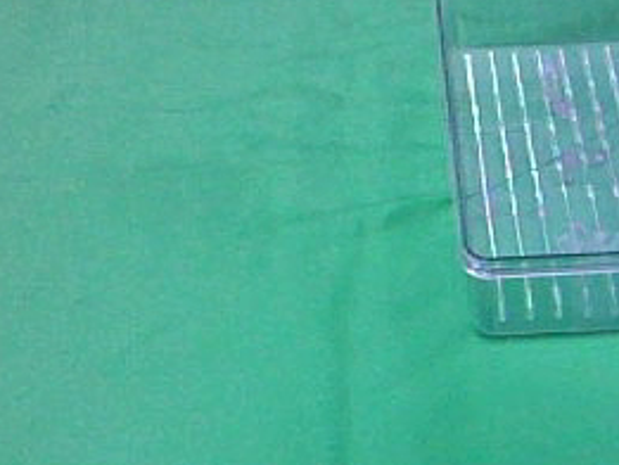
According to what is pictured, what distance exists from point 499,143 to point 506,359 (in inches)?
4.66

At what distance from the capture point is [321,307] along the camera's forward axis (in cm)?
45.9

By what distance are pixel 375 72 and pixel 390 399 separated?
18.6 centimetres

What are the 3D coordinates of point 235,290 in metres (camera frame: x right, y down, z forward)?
(-0.029, 0.023, 0.469)

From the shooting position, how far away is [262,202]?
0.50 metres

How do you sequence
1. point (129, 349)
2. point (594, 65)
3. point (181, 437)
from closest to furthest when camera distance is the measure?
point (181, 437), point (129, 349), point (594, 65)

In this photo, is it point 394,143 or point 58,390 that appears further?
point 394,143

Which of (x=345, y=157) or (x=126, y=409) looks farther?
(x=345, y=157)

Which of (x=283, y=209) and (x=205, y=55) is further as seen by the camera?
(x=205, y=55)

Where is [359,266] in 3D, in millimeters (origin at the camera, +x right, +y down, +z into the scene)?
(20, 14, 472)

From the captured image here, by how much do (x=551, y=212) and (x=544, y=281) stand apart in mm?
67

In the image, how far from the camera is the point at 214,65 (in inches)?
22.22

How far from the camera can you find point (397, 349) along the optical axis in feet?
1.45

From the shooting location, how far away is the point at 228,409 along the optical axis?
43.0cm

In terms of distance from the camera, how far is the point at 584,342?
43.5cm

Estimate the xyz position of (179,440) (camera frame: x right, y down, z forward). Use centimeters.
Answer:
(-4.7, 7.4, 42.3)

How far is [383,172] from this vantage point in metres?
0.51

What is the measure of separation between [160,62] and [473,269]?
226 millimetres

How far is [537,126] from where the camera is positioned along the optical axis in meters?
0.52

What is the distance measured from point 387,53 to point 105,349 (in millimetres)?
204

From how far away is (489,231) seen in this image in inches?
18.80

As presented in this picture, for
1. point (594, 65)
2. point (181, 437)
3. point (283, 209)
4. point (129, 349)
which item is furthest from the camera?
point (594, 65)

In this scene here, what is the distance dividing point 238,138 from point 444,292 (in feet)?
0.42
